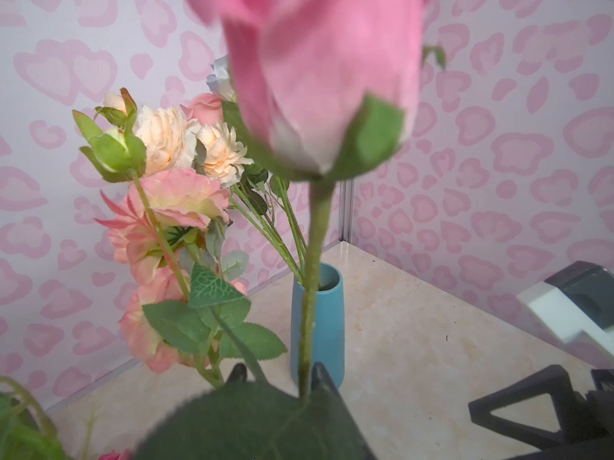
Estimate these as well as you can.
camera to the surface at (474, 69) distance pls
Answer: 21.4 in
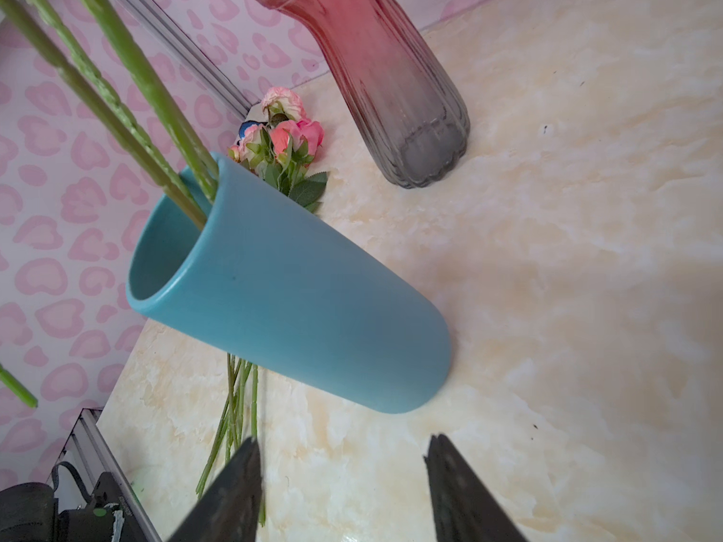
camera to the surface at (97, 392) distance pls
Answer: 24.9 in
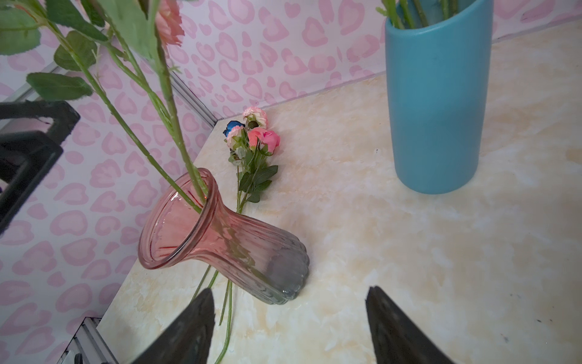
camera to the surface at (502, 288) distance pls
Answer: 8.4 in
